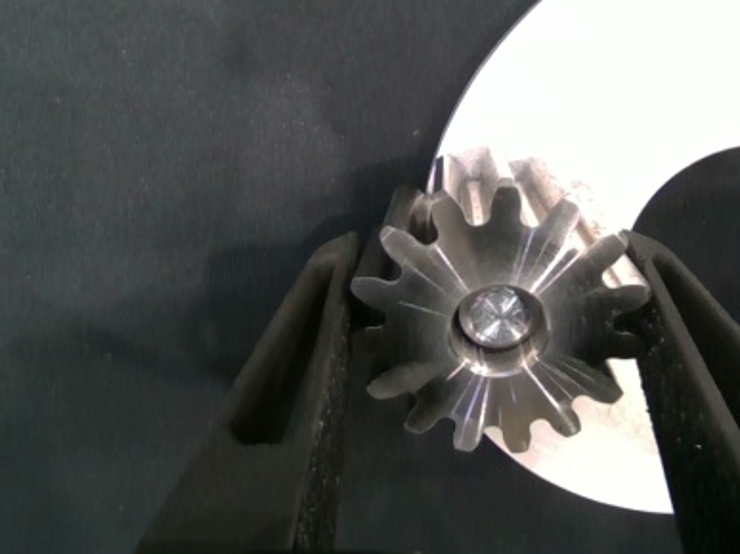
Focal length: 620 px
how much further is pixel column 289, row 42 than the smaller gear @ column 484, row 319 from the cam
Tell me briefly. By about 23mm.
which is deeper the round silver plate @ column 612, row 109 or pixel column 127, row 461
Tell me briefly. Looks like pixel column 127, row 461.
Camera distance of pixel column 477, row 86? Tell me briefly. Approximately 118mm.
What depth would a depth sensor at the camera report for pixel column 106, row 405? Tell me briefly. Its depth is about 164mm.
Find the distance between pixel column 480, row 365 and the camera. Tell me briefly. I'd say 104mm.
